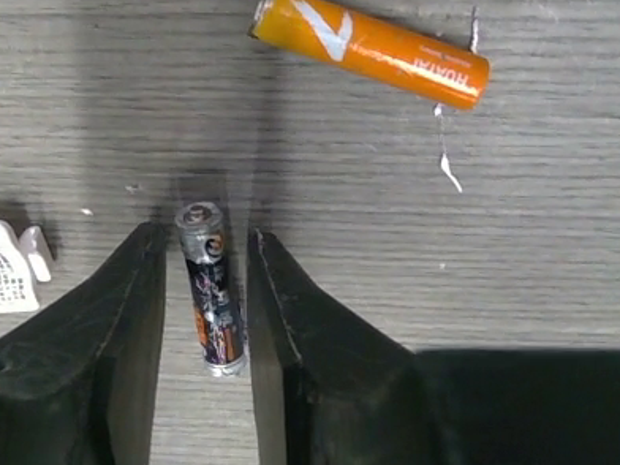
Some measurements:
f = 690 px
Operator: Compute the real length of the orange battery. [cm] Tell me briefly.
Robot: It's about 4.2 centimeters long.
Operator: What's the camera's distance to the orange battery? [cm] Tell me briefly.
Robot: Its depth is about 11.7 centimeters.
